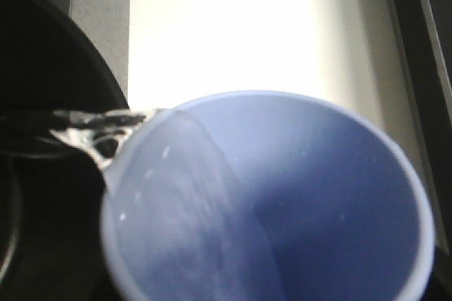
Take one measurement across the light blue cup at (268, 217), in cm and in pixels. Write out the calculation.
Actual size ~ 7.0 cm
Endpoints: (102, 217), (431, 217)
Apparent size = 431 - 102 = 329 px
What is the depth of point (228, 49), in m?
0.440
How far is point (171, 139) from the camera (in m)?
0.105
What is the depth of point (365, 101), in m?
0.381
